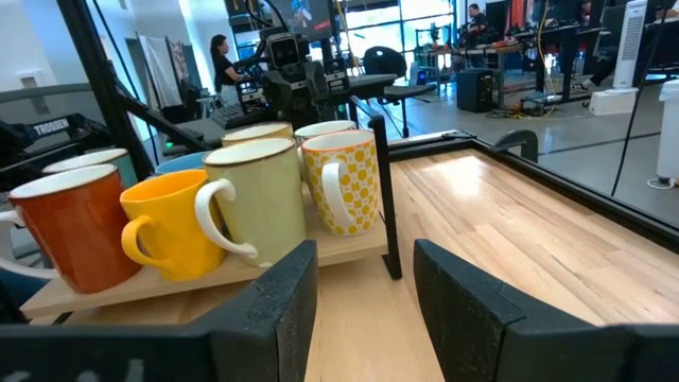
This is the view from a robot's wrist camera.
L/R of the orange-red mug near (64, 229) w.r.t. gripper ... Left
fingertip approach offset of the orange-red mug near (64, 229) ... 20 cm
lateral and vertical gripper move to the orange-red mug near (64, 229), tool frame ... 27 cm left; 9 cm down
